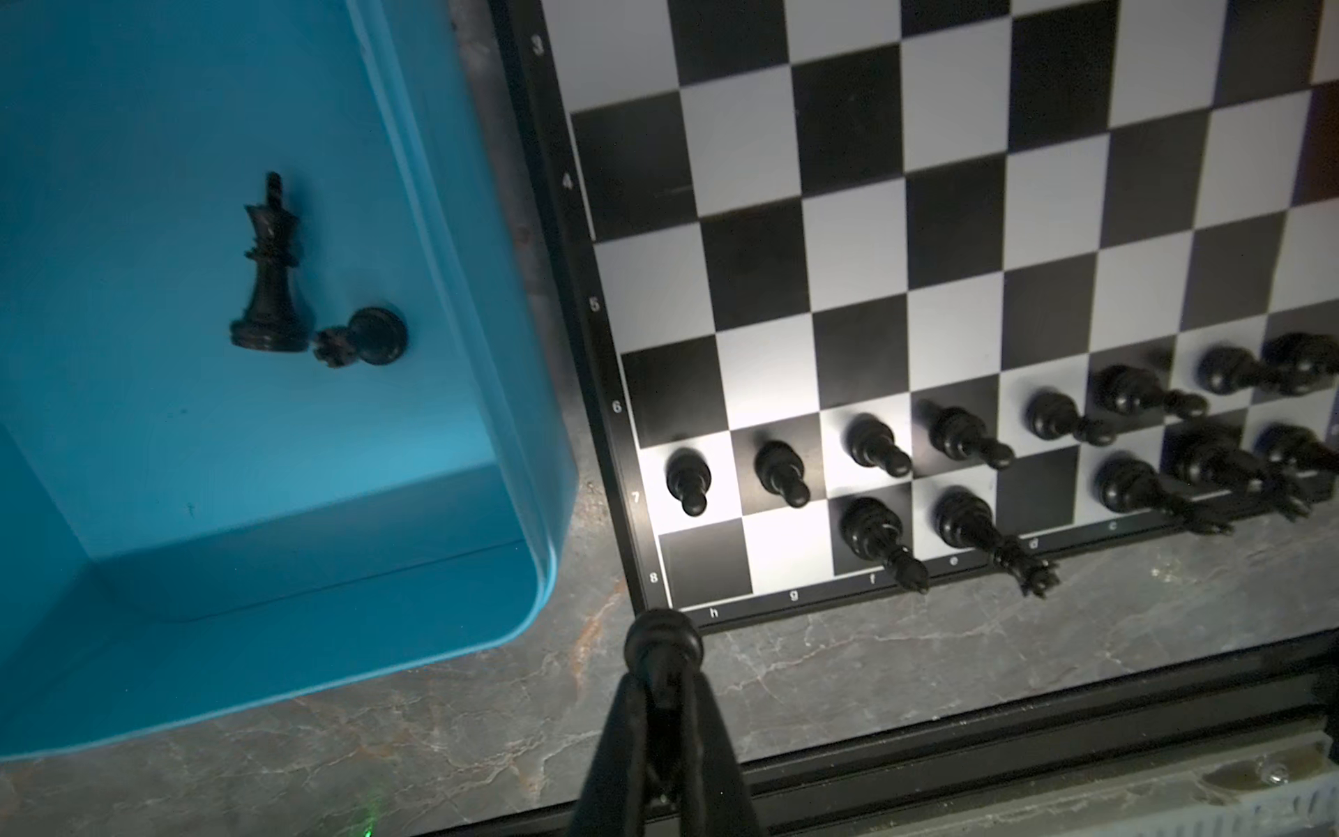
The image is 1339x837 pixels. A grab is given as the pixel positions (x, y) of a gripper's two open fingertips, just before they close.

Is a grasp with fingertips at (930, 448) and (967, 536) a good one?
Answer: No

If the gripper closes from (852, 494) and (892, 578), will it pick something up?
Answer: Yes

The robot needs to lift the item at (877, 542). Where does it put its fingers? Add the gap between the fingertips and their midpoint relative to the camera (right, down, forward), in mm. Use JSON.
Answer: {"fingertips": [[849, 565], [907, 508]], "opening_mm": 27, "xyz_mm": [76, 37, 167]}

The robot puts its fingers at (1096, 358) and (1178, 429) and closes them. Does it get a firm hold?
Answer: Yes

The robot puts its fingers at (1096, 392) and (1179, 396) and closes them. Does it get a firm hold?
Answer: Yes

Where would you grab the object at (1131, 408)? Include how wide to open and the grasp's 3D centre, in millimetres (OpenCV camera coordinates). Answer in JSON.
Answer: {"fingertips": [[1128, 349], [1151, 435]], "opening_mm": 34, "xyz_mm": [163, -11, 160]}

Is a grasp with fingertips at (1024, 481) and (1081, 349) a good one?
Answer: Yes

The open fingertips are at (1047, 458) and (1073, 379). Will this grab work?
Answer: Yes

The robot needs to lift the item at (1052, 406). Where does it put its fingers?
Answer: [[1022, 503], [1096, 326]]

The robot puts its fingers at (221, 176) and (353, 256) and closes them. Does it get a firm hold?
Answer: Yes

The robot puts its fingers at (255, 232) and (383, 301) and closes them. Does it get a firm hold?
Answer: No

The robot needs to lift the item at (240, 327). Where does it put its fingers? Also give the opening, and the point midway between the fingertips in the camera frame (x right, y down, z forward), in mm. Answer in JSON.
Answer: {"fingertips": [[232, 252], [331, 260]], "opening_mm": 29, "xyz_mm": [-120, -50, 146]}

